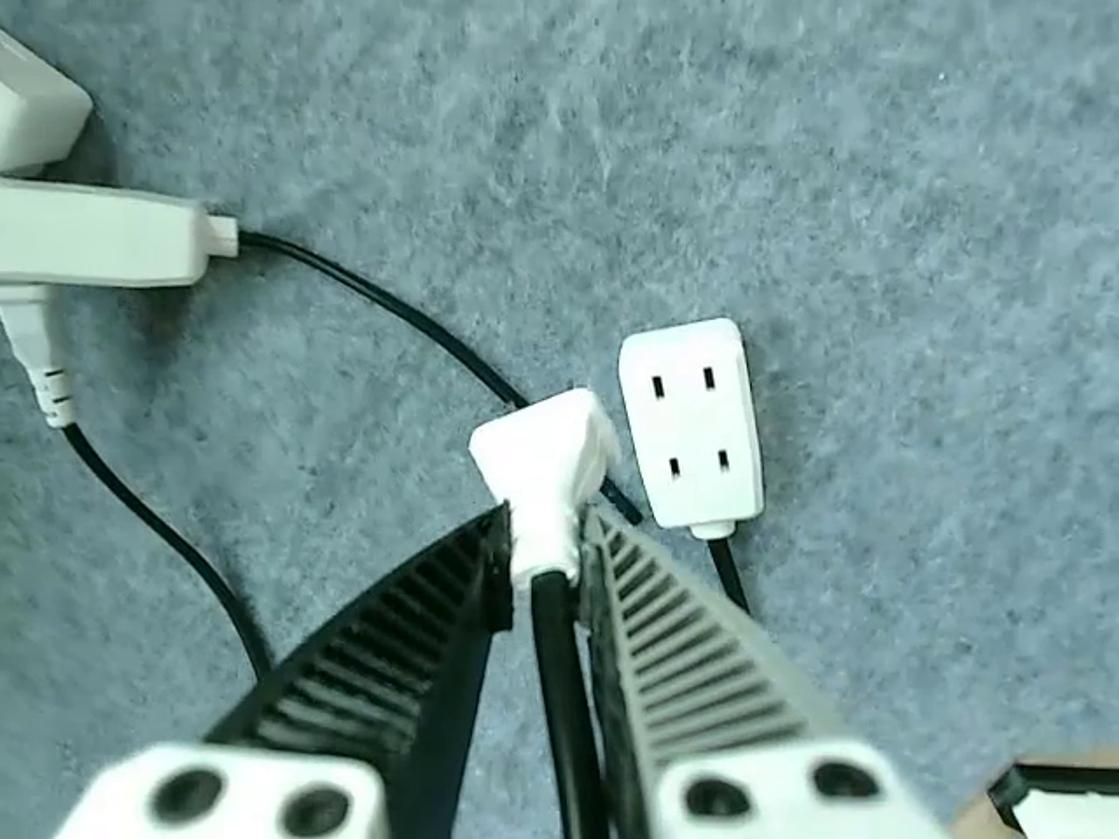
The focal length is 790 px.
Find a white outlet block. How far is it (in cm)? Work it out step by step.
Pixel: (691, 427)
Endpoints: (634, 444), (756, 422)
Span in the image = √((756 - 634)² + (444 - 422)²) = 124 px
Real span ≈ 3.0 cm
Distance = focal length · real span / span in the image = 790 · 3.0 / 124 = 19.1 cm
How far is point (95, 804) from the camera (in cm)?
7.0
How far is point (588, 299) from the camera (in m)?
0.201
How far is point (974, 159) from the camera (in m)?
0.180
